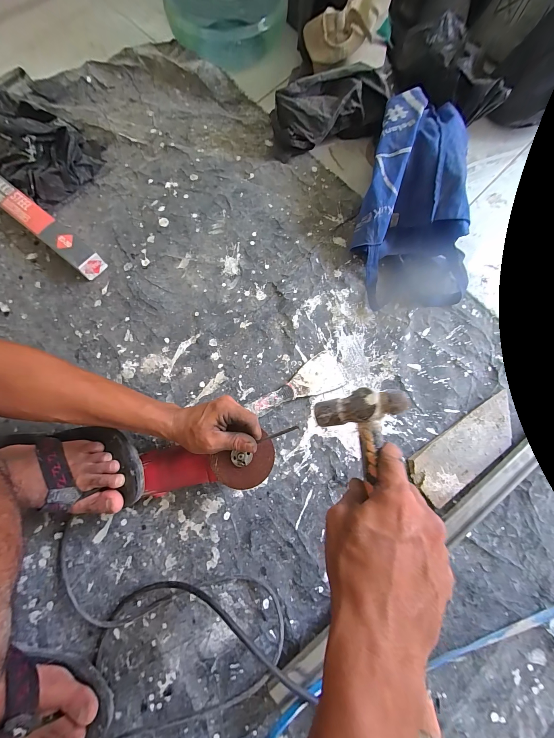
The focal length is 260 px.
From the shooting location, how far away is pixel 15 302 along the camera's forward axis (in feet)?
1.620

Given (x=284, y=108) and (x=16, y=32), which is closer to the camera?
(x=284, y=108)

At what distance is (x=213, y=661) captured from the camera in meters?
0.389

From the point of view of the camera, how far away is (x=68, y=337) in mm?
483

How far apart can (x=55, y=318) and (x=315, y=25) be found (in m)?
0.728

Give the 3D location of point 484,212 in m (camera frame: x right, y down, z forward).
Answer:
(0.427, -0.322, 0.545)

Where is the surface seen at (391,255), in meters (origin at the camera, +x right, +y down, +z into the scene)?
(0.218, -0.216, 0.503)

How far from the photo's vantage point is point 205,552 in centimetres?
41.8

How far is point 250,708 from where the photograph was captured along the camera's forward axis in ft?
1.236

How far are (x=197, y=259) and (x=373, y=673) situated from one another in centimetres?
56.8

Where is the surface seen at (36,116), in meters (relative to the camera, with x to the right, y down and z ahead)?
(-0.437, -0.461, 0.482)

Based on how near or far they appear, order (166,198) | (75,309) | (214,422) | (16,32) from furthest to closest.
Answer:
(16,32) > (166,198) > (75,309) > (214,422)

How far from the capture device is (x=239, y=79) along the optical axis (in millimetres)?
627

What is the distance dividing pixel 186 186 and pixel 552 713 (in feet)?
3.486

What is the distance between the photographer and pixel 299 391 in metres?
0.464

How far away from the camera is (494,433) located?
44.3 centimetres

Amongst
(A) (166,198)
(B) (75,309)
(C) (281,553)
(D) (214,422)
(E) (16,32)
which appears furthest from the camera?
(E) (16,32)

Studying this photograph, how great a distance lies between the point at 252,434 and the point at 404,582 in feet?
0.719

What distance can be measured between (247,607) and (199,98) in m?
0.985

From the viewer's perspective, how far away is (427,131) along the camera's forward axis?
1.474 ft

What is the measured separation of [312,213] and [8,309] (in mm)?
609

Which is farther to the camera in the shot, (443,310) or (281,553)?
(443,310)

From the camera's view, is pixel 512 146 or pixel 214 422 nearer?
pixel 214 422
